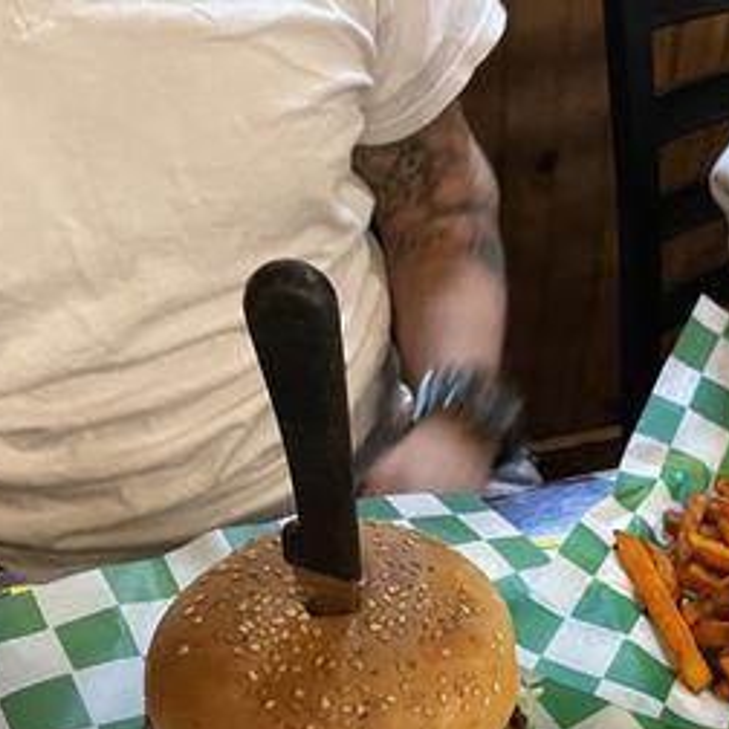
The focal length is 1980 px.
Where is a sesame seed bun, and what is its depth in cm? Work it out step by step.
Pixel: (334, 687)
Opposite edges: (146, 710), (516, 666)
Size in pixels = sqrt((516 - 146)**2 + (710 - 666)**2) = 373 px
True size ~ 11.9 cm
Distance = focal length * true size / size in pixels = 1980 * 11.9 / 373 = 63.2 cm
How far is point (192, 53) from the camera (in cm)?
76.5
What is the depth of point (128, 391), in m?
0.803
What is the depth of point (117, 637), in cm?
72.6
